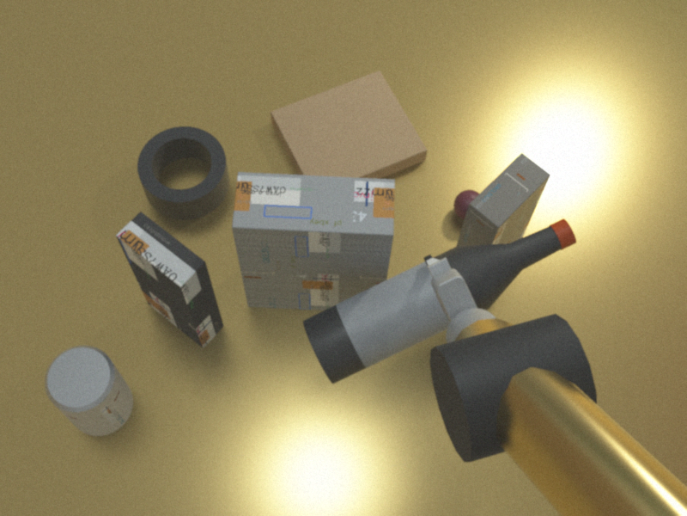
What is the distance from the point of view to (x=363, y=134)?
1.181 metres

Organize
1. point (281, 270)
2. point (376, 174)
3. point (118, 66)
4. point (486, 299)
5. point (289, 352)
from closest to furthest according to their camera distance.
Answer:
point (486, 299)
point (281, 270)
point (289, 352)
point (376, 174)
point (118, 66)

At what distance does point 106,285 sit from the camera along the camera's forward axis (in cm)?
111.0

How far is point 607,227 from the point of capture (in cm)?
115.9

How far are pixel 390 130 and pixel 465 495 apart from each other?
0.479 meters

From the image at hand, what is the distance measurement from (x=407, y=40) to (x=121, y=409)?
655mm

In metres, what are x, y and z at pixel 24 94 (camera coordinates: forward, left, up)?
(1.230, 0.441, 0.226)

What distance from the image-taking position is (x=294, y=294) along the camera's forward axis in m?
1.059

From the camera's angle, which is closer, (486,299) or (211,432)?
(486,299)

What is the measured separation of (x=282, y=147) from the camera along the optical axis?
1201 millimetres

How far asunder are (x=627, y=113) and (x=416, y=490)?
0.602 meters

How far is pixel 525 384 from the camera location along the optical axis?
0.621m

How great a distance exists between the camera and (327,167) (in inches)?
45.61

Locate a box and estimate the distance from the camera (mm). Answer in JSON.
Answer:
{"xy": [349, 132], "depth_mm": 1182}

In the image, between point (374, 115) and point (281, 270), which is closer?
point (281, 270)

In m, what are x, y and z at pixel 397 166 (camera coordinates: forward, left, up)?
(1.174, -0.071, 0.121)

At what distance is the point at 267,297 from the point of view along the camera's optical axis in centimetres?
107.2

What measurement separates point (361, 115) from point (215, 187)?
225 millimetres
